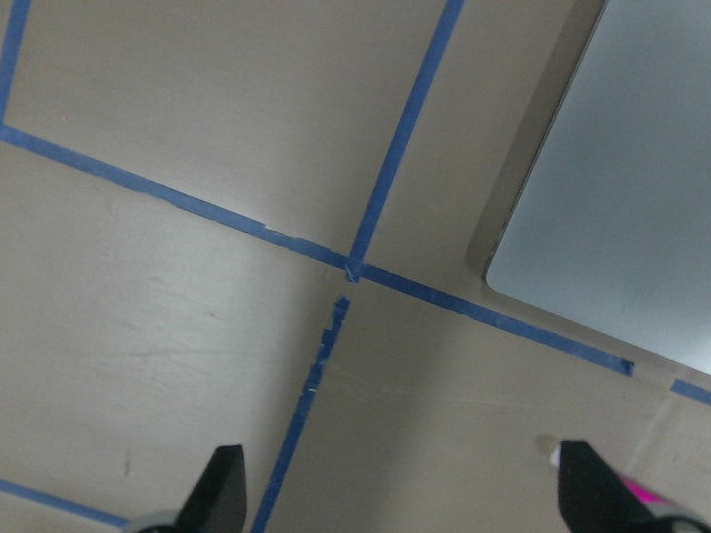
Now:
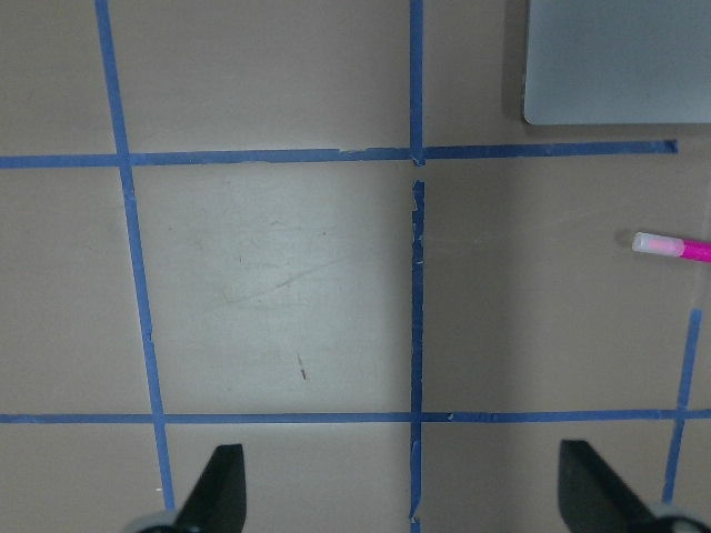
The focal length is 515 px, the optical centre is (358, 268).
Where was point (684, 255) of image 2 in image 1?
hidden
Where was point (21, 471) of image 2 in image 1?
out of view
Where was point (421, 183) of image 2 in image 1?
[346, 302]
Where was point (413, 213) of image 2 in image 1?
[325, 332]
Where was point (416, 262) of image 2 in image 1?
[308, 388]
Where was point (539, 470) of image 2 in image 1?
out of view
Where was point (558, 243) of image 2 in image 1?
[472, 424]
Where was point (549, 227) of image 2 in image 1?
[469, 403]
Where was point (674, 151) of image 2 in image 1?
[628, 374]
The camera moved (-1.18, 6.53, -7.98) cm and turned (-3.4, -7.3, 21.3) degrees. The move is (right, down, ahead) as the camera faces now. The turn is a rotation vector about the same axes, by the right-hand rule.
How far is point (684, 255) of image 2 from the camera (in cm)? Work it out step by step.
Same point in image 1: hidden, so can't triangulate
Estimated depth ~ 42.2 cm
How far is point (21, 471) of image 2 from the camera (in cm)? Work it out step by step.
Same point in image 1: out of view, so can't triangulate
Estimated depth ~ 50.7 cm
